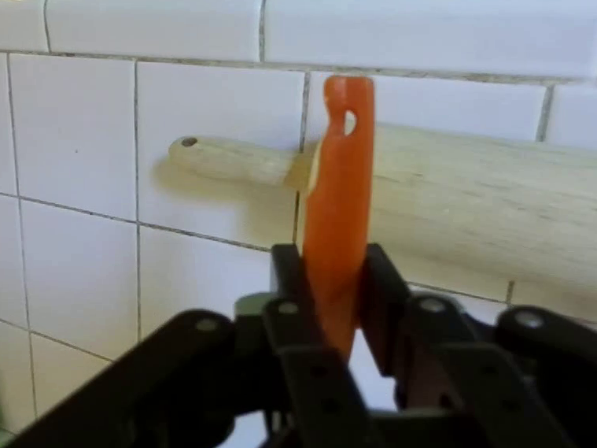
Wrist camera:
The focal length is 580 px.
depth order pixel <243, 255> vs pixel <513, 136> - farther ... pixel <243, 255>
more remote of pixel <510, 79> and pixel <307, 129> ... pixel <307, 129>
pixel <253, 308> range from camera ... 136 mm
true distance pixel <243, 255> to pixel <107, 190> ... 107 mm
